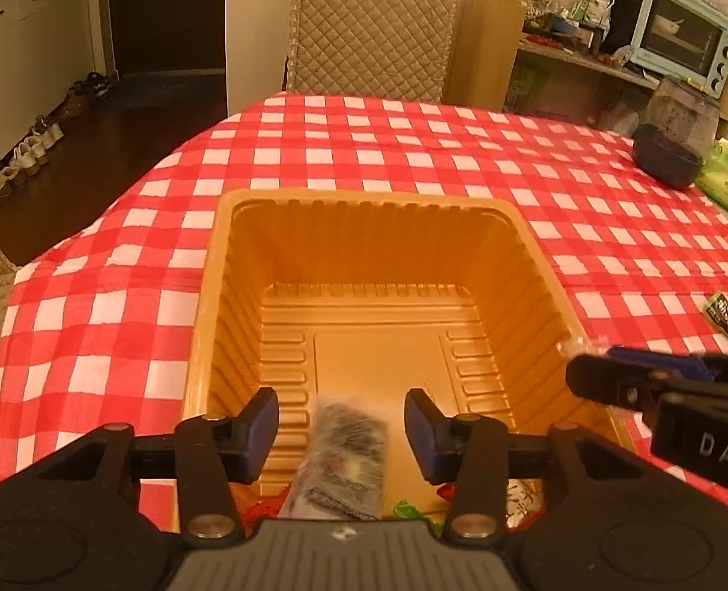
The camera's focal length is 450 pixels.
Report the depth difference of the spot at pixel (x=87, y=181) with respect to the orange tray seen at (x=548, y=293). Reply in plain English. Answer: Behind the orange tray seen at (x=548, y=293), at a greater camera distance, sits the spot at pixel (x=87, y=181), by 141.2 centimeters.
Report the depth difference of the spot at pixel (x=180, y=3) with respect to the spot at pixel (x=494, y=191). Reply in plain English. Answer: Behind the spot at pixel (x=494, y=191), at a greater camera distance, sits the spot at pixel (x=180, y=3), by 180.0 centimeters.
In this picture, how far from the camera is the spot at pixel (x=74, y=59)? Reply in plain English. Answer: The camera sees the spot at pixel (x=74, y=59) at a depth of 207.3 centimeters.
What's the camera-distance offset of the spot at pixel (x=164, y=257) beyond the spot at pixel (x=534, y=309)? Reply in plain English. Answer: From the camera, the spot at pixel (x=164, y=257) is more distant than the spot at pixel (x=534, y=309) by 5.2 centimeters.
depth from camera for the spot at pixel (x=243, y=211)
Reply in plain English. Answer: The photo places the spot at pixel (x=243, y=211) at a depth of 28.5 centimeters.
Any idea how far the spot at pixel (x=74, y=59) is from the spot at pixel (x=87, y=181)? Reply in plain English. Answer: Going straight from the spot at pixel (x=74, y=59) to the spot at pixel (x=87, y=181) covers 118.9 centimeters.
Between the spot at pixel (x=180, y=3) and the orange tray seen at (x=548, y=293), how far is it? Reply in plain English. Answer: In the real scene, the orange tray seen at (x=548, y=293) and the spot at pixel (x=180, y=3) are separated by 303.4 centimeters, point to point.
